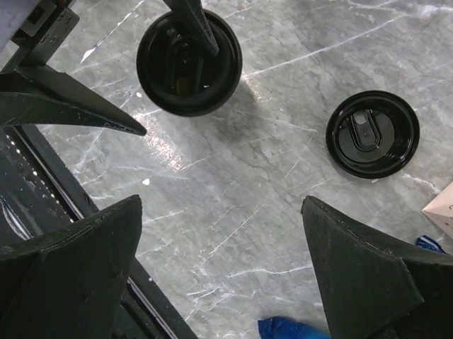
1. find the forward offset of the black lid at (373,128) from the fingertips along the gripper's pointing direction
14.1 centimetres
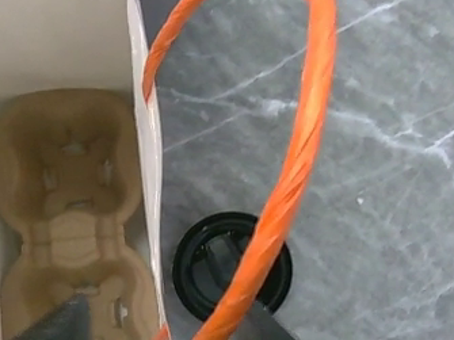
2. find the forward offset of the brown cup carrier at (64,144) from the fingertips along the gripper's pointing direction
23.5 centimetres
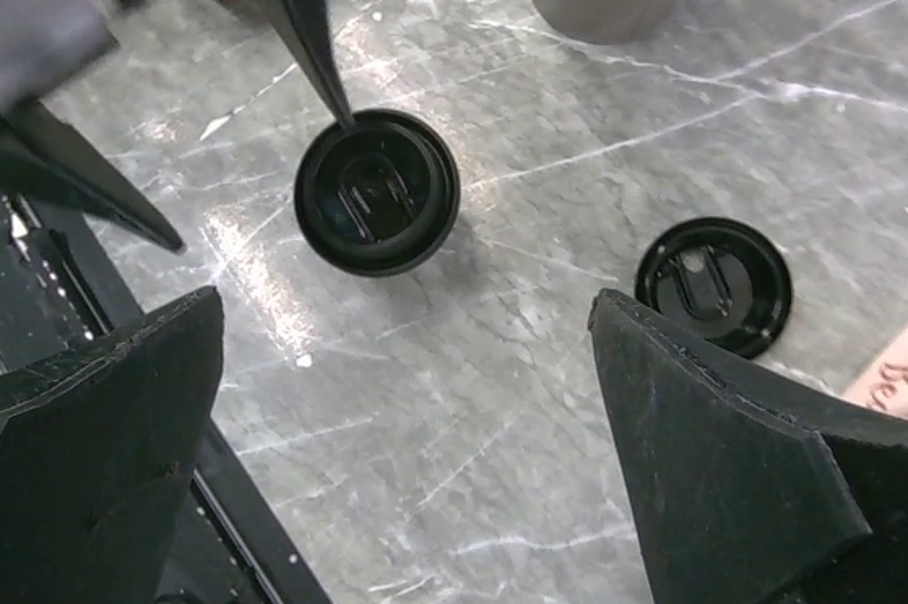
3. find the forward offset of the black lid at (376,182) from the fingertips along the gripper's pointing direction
14.7 centimetres
